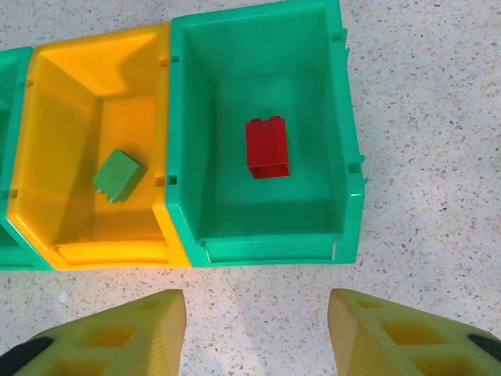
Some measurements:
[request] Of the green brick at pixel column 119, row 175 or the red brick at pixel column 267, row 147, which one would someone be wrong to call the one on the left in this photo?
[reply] The red brick
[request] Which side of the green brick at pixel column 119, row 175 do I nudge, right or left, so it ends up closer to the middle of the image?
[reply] Left
